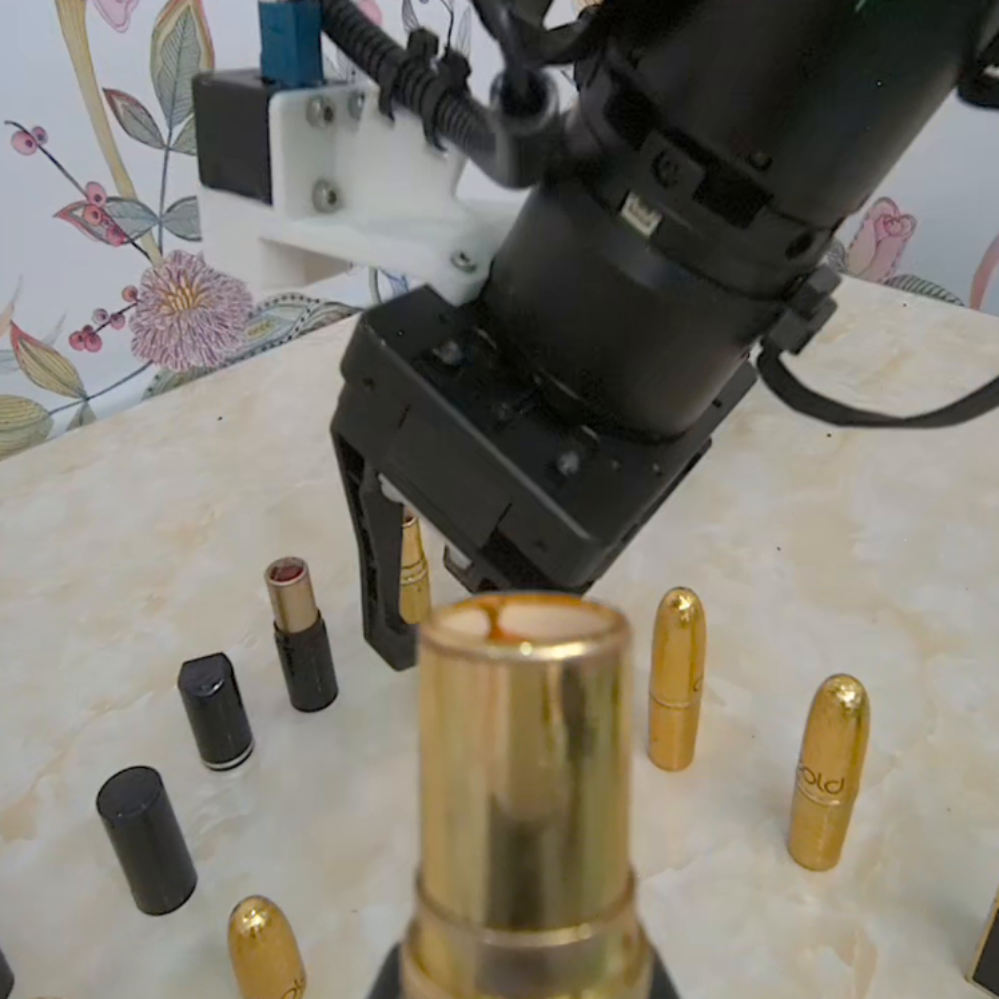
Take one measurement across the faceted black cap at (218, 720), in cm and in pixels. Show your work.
Real size: about 4.5 cm
Edges: (200, 658), (232, 769)
Apparent size = sqrt((232 - 200)^2 + (769 - 658)^2) = 116 px
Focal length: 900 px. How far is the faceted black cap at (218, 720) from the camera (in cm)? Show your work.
Depth = focal length * real size / apparent size = 900 * 4.5 / 116 = 34.9 cm
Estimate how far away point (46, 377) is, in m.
0.584
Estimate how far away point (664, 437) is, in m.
0.189
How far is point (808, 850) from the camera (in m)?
0.302
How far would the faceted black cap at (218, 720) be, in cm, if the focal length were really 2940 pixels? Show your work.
Depth = focal length * real size / apparent size = 2940 * 4.5 / 116 = 114.1 cm
